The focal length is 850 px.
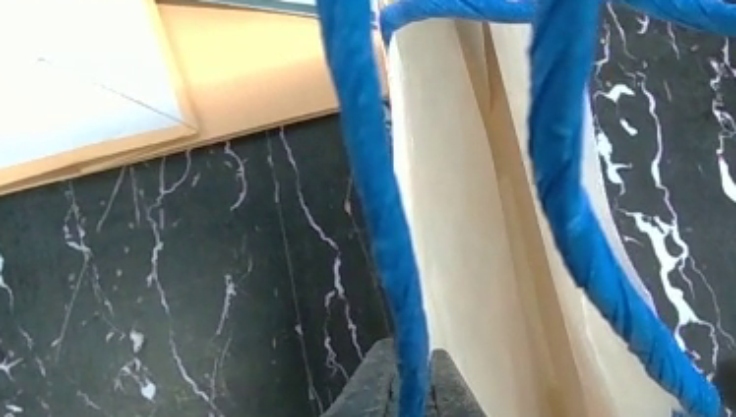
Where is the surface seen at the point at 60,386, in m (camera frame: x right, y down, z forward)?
(-0.127, 0.074, 0.356)

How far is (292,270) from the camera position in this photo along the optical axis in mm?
391

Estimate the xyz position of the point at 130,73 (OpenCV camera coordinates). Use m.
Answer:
(-0.106, -0.060, 0.395)

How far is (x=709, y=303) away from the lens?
0.43m

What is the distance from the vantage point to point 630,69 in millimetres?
464

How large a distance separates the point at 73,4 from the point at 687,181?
0.32 m

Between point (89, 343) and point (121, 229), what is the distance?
0.05m

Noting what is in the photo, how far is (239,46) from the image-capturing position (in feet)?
1.36

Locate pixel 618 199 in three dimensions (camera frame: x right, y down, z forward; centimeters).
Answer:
(13.1, -0.4, 43.7)

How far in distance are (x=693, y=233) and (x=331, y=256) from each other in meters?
0.19

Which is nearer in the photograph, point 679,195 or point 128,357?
point 128,357

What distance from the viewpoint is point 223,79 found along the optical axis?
407 mm

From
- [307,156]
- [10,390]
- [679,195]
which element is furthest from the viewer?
[679,195]

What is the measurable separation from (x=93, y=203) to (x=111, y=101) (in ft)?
0.15

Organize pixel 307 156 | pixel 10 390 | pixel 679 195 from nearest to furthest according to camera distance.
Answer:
pixel 10 390, pixel 307 156, pixel 679 195

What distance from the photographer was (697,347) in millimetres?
419

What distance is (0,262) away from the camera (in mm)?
368

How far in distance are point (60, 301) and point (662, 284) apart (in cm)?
28.8

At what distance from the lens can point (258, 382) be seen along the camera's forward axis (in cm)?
37.2

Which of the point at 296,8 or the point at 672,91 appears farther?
the point at 672,91

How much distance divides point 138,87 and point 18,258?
91mm

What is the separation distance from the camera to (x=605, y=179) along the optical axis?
1.438 ft
